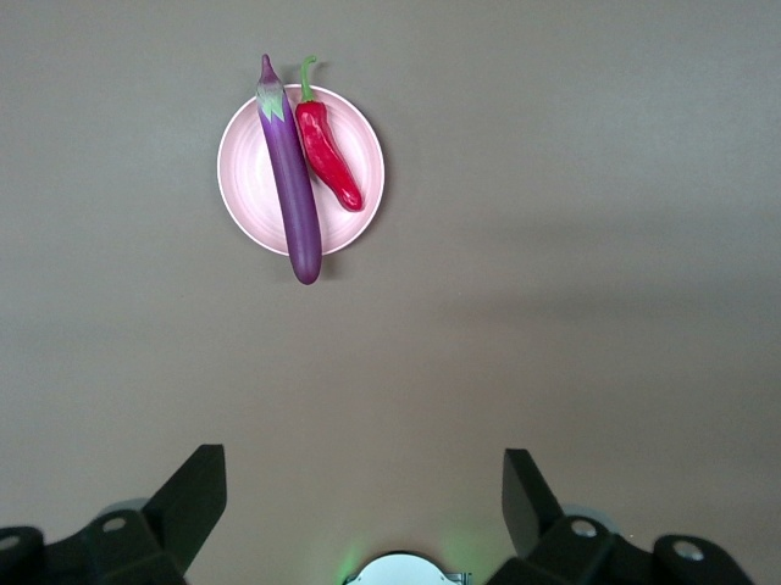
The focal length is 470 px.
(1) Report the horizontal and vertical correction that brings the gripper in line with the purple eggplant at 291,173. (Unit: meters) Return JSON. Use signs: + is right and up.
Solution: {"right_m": -0.105, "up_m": 0.168}
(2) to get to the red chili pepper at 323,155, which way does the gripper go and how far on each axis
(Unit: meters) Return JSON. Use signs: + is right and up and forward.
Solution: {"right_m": -0.069, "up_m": 0.189, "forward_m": 0.382}
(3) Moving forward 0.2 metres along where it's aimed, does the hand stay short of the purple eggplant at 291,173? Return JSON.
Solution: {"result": true}
